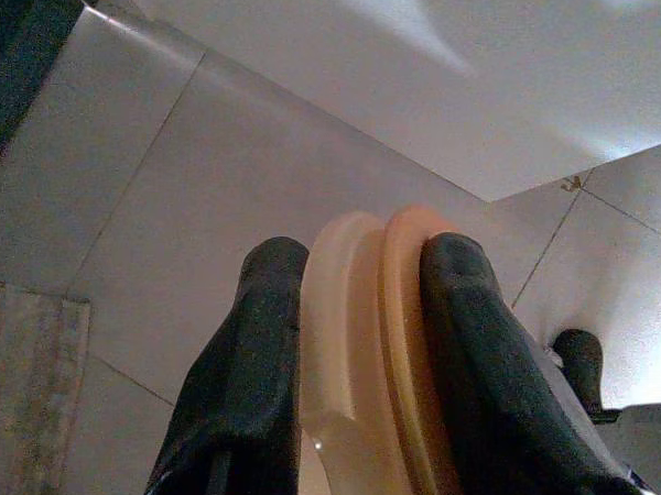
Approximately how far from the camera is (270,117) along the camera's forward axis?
0.65m

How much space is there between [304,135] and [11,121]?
1.437 feet

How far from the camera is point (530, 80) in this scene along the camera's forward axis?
0.33 m

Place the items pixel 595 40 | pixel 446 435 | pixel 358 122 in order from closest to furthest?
pixel 446 435 < pixel 595 40 < pixel 358 122

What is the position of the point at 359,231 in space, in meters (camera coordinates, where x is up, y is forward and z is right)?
(0.003, 0.095, 0.006)

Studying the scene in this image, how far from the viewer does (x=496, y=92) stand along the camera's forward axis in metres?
0.36

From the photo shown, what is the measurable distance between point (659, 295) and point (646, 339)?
0.220 feet

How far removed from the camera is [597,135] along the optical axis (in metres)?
0.35

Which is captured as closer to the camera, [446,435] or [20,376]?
[446,435]

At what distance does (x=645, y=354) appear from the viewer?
65.0 centimetres

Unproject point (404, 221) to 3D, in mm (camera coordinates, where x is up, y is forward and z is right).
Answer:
(6, 99, 16)

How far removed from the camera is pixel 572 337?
62.6 centimetres

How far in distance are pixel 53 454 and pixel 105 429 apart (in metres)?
0.08

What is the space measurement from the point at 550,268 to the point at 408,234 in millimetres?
653

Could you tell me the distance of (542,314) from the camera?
26.15 inches

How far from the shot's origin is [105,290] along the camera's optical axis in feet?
2.11

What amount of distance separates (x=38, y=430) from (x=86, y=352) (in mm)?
123

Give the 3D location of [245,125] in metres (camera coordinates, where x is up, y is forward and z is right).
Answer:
(0.177, 0.651, -0.125)

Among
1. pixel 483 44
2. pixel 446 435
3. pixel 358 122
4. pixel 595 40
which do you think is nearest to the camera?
pixel 446 435

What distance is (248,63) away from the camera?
0.63 metres

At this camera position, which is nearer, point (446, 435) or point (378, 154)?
point (446, 435)

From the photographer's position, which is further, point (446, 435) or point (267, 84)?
point (267, 84)

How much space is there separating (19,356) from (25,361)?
1.1 cm
